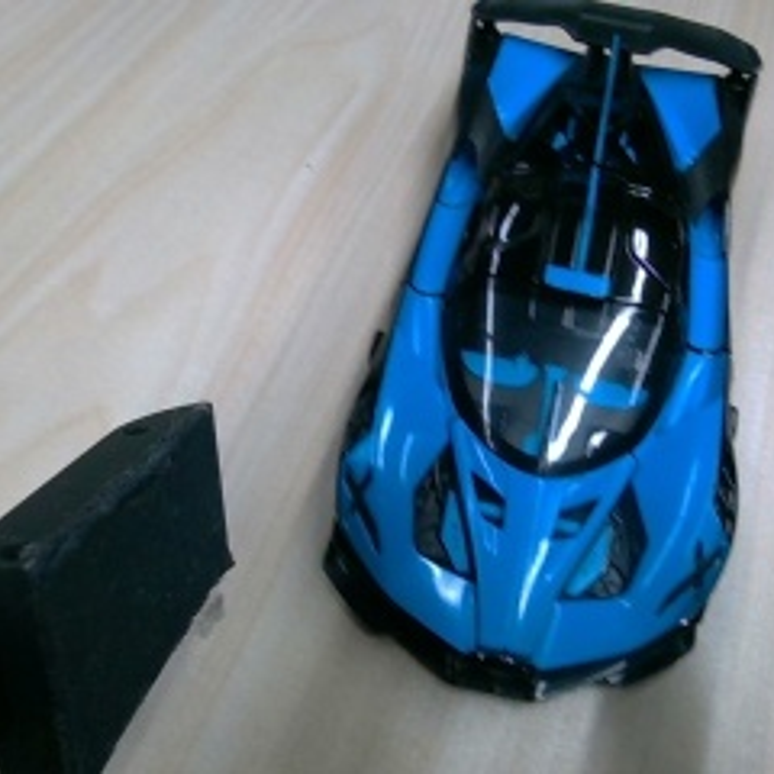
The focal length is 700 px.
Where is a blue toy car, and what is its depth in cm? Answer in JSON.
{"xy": [530, 546], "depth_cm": 11.2}
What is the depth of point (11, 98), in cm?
18.0
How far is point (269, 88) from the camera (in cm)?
18.9
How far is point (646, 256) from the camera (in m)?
0.135
